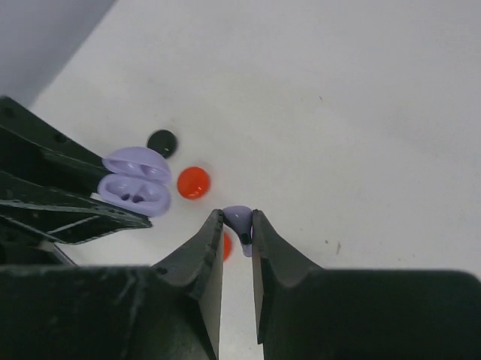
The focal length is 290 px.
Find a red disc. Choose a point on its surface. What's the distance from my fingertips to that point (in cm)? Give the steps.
Where the fingertips would meet: pixel (238, 216), depth: about 14.9 cm
Red disc: pixel (193, 182), depth: about 41.8 cm
Forward = object depth - fingertip depth = 41.8 - 14.9 = 26.9 cm
Right of the fingertips: about -6.7 cm
Down from the fingertips: about -1.7 cm
Total distance = sqrt(forward^2 + right^2 + down^2) = sqrt(26.9^2 + (-6.7)^2 + (-1.7)^2) = 27.8 cm
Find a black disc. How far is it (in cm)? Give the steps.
Position in the image: (161, 139)
Opposite edges: (151, 135), (176, 150)
Size in pixels = sqrt((176 - 151)^2 + (150 - 135)^2) = 29 px
Real size: about 4.7 cm
Distance from the camera = focal length * real size / size in pixels = 290 * 4.7 / 29 = 47.0 cm
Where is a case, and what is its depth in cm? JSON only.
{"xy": [137, 188], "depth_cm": 20.1}
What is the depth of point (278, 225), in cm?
39.3
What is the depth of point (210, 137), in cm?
45.6
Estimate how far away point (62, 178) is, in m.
0.227
